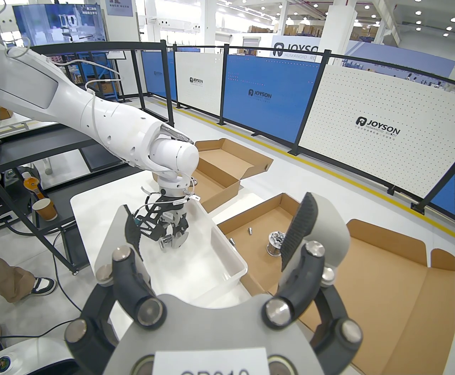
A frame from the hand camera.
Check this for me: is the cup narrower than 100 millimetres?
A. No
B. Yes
B

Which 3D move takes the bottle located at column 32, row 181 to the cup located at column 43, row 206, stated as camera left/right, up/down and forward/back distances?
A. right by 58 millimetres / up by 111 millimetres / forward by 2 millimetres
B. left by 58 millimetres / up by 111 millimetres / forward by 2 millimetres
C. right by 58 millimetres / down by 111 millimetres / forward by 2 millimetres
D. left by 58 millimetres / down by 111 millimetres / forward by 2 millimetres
C

